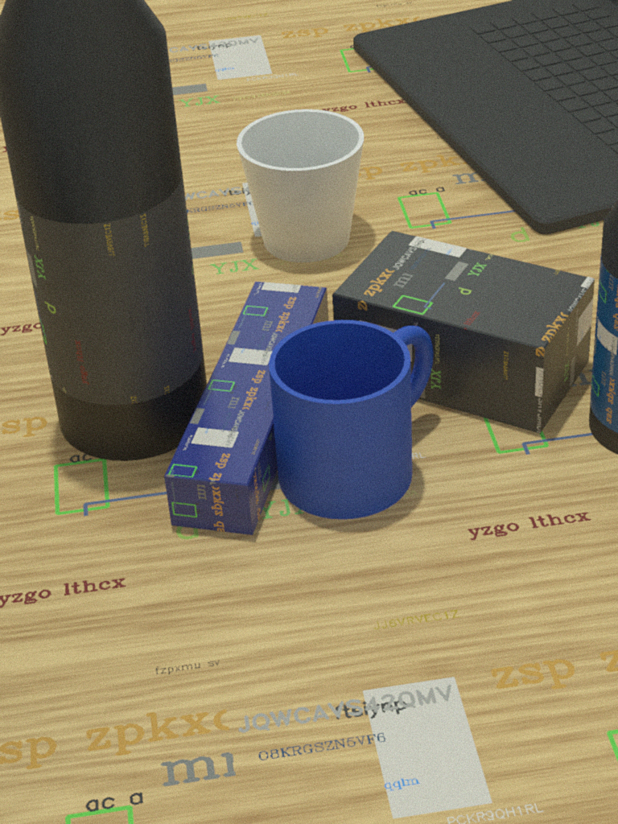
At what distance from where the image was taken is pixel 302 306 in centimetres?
92.6

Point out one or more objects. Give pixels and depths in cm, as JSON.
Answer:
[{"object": "box", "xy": [238, 417], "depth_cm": 84.6}, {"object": "mug", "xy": [350, 435], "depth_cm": 79.5}]

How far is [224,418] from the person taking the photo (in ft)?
2.775

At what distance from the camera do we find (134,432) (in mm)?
866

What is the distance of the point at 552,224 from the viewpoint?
1036mm

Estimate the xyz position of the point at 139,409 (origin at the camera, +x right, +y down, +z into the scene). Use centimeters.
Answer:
(-9.3, -0.1, 85.7)

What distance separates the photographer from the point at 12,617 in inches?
30.90

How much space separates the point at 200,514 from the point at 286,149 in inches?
12.80

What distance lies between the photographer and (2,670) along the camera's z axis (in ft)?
2.483

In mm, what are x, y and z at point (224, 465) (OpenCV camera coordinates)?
(-44, 28, 814)

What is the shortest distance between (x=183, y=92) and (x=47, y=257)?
467mm

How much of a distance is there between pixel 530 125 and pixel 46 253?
1.529ft

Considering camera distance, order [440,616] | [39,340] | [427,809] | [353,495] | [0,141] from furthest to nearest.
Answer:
[0,141]
[39,340]
[353,495]
[440,616]
[427,809]

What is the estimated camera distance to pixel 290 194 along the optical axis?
0.990 metres

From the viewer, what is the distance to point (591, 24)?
4.154 feet

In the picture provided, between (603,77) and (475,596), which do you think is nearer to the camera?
(475,596)

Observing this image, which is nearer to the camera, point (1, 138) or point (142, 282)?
point (142, 282)

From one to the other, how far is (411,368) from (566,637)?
206 mm
